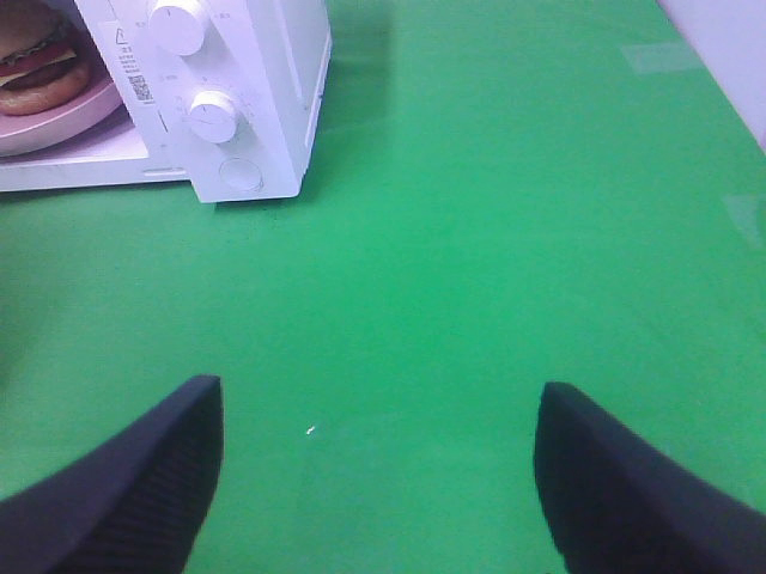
Toward the green cloth at (524, 212), does the microwave at (204, 92) need to move up or down in the image?
Answer: down
right or left: where does the microwave at (204, 92) have to go to get to the green cloth at (524, 212)?
Answer: right
Given the green cloth at (524, 212), is the round button at (180, 23) down or up from it in the picture?
Answer: up
